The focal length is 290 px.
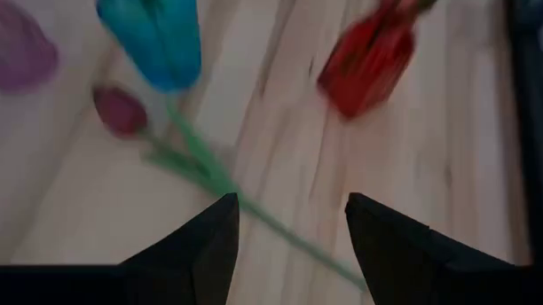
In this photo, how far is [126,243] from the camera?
21.4 cm

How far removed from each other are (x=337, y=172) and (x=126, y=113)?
0.597 feet

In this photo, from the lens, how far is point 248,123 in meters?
0.26

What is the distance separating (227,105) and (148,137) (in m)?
0.08

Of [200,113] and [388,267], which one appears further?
[200,113]

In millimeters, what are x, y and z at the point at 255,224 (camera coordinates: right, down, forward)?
(-13, 57, 226)

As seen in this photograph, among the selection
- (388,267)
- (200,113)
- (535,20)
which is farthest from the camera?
(535,20)

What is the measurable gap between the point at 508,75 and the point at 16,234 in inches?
18.50

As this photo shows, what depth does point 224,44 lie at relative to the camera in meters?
0.29

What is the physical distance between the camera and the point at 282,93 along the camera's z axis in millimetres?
276

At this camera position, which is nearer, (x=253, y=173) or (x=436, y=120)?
(x=253, y=173)

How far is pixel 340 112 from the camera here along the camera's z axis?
0.26 meters

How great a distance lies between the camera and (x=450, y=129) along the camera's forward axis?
0.890 feet

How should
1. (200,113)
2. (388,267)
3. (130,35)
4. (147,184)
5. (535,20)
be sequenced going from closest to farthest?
(388,267)
(130,35)
(147,184)
(200,113)
(535,20)

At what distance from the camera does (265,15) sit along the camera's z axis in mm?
315

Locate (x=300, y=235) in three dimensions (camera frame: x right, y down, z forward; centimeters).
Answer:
(2.2, 6.5, 22.5)

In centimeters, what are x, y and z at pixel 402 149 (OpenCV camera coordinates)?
(11.8, -0.3, 26.0)

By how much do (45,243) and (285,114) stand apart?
0.709 ft

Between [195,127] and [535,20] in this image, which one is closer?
[195,127]

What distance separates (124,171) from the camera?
0.24 m

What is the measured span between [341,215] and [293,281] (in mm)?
63

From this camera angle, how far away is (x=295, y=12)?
0.32m

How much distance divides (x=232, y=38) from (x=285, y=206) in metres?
0.18
